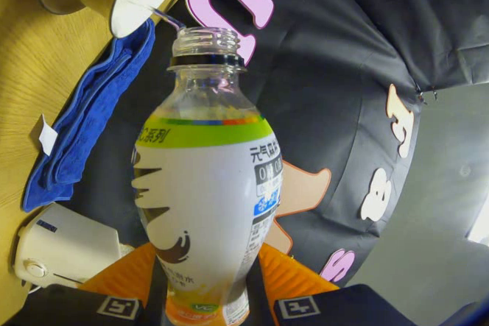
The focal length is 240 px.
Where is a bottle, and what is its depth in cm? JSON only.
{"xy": [207, 152], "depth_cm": 7.2}
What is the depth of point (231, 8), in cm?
51.0
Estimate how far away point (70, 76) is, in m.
0.23
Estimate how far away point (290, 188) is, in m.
0.65
